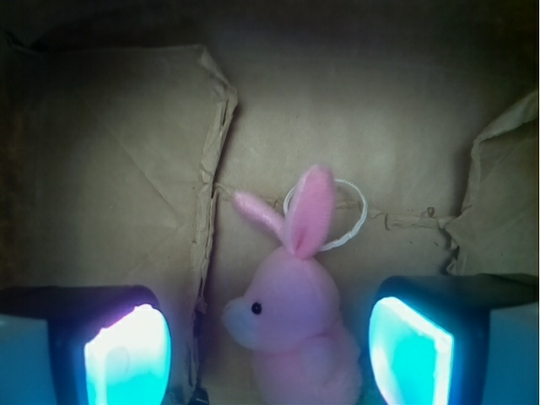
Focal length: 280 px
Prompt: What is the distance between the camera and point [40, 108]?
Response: approximately 0.122 meters

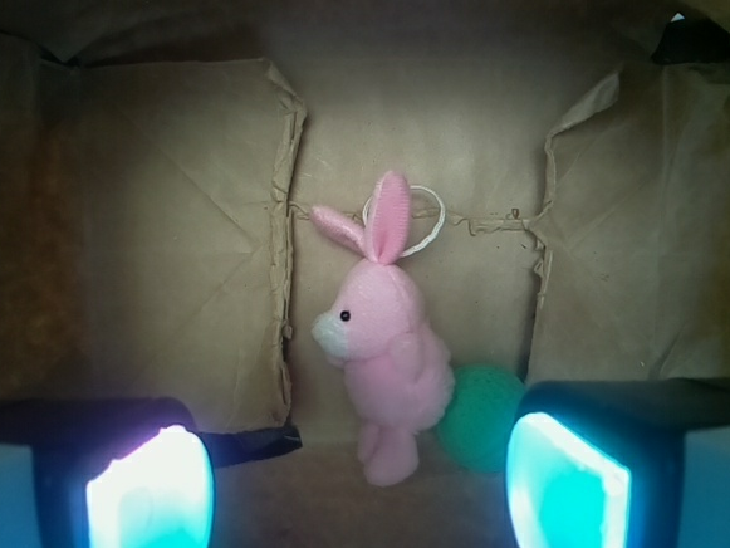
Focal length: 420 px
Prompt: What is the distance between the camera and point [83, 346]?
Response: approximately 0.167 meters

